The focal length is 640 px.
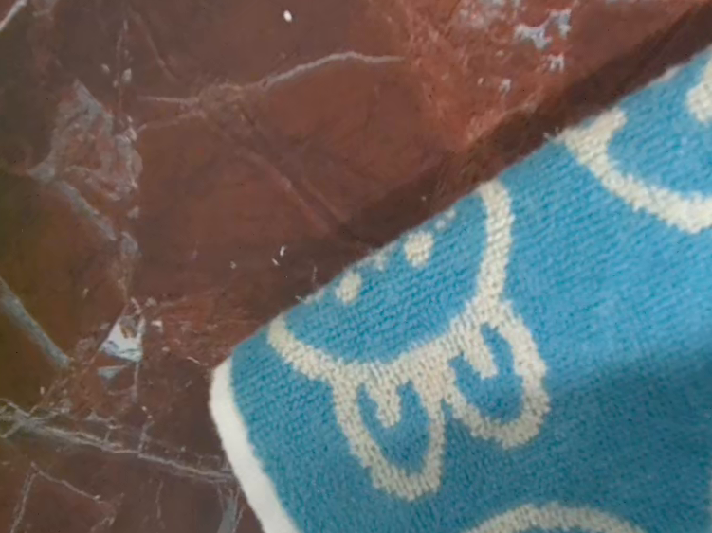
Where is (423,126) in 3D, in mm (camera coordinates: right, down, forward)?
(14, -26, 139)

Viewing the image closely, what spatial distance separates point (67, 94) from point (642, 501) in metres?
0.151

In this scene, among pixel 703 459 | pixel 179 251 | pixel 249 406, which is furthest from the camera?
pixel 179 251

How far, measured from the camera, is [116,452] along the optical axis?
0.154m

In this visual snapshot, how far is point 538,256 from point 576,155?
1.8 centimetres

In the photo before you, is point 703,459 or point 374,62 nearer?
point 703,459

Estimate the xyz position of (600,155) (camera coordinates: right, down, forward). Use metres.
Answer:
(0.045, -0.018, 0.119)

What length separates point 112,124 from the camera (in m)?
0.157

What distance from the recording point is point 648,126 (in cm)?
11.7

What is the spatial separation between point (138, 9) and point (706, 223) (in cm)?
12.7

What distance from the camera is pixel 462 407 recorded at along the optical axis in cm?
12.1

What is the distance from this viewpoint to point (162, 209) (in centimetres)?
15.3

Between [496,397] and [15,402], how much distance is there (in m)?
0.120

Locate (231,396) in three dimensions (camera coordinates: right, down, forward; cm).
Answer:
(-2.6, 2.6, 13.3)

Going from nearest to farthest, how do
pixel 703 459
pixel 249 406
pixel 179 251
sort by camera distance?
pixel 703 459 → pixel 249 406 → pixel 179 251

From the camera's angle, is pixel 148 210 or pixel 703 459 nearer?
pixel 703 459

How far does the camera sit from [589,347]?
4.61 inches

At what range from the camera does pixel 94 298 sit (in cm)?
15.7

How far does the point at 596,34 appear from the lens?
13.2 cm

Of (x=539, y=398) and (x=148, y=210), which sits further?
(x=148, y=210)

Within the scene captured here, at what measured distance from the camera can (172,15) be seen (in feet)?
0.505

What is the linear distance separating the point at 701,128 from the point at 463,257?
4.6 cm

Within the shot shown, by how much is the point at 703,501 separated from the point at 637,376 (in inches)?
0.97
